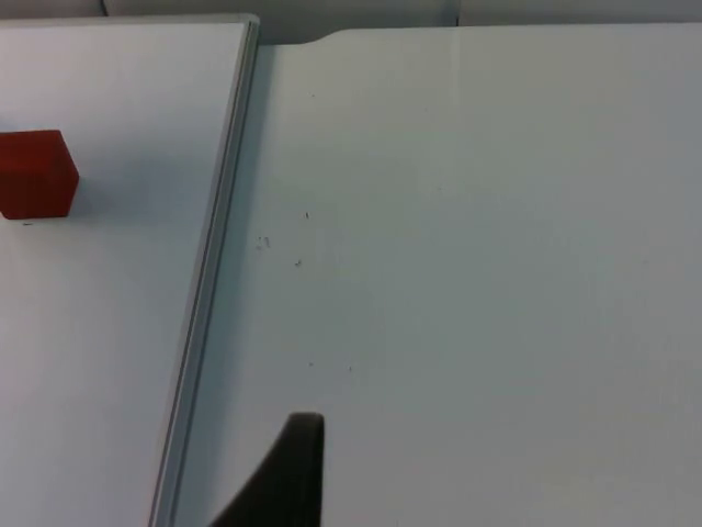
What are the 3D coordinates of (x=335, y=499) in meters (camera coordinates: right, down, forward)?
(-0.009, 0.126, 0.392)

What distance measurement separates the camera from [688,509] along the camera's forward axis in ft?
1.242

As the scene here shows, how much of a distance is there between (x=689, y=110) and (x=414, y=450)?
1.379 ft

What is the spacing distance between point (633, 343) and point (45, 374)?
1.290 feet

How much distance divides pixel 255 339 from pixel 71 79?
14.99 inches

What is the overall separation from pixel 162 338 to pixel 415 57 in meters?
0.398

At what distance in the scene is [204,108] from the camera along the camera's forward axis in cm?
63.3

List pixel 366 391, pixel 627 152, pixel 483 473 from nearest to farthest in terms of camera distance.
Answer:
pixel 483 473, pixel 366 391, pixel 627 152

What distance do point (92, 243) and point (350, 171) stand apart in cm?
21.8

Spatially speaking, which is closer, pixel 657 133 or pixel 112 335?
pixel 112 335

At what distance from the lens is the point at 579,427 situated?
16.31 inches

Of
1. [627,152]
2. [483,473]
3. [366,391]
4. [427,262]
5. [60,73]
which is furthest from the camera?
[60,73]

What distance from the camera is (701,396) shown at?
1.391 feet

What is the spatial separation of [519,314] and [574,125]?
0.734 ft

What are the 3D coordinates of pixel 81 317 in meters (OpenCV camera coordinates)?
(-0.191, 0.025, 0.479)

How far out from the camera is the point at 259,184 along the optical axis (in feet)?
1.878

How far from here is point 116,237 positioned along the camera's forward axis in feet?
1.737

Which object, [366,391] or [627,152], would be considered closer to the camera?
[366,391]

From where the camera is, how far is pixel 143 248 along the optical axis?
0.521 m

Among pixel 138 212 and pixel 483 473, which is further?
pixel 138 212

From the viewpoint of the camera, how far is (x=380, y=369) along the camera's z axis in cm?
44.8

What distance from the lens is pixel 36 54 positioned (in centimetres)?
70.8

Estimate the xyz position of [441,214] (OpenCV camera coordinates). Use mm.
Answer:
(74, -55, 538)
